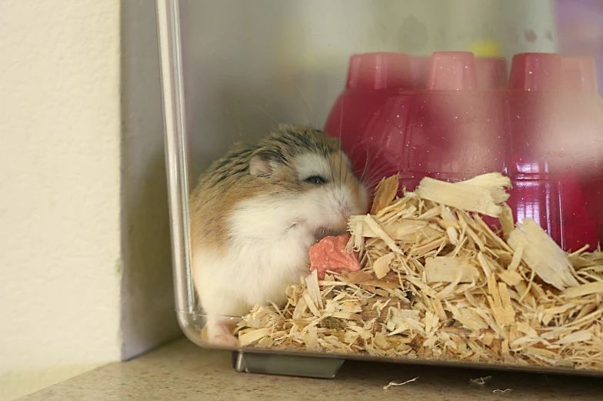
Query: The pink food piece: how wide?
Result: About 1.1 cm.
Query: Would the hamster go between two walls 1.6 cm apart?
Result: No.
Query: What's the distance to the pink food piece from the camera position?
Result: About 24.9 cm.
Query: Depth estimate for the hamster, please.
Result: About 25.6 cm.
